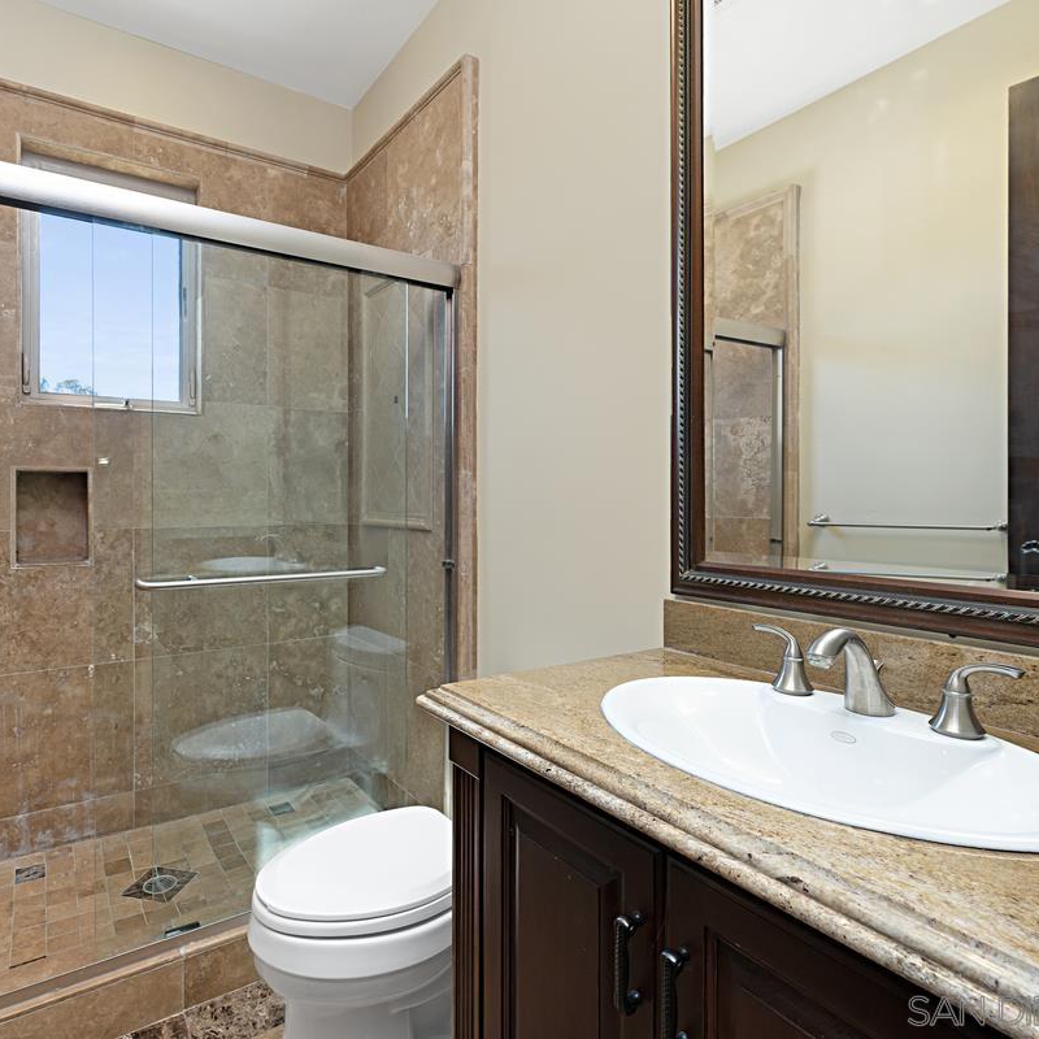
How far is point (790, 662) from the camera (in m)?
0.905
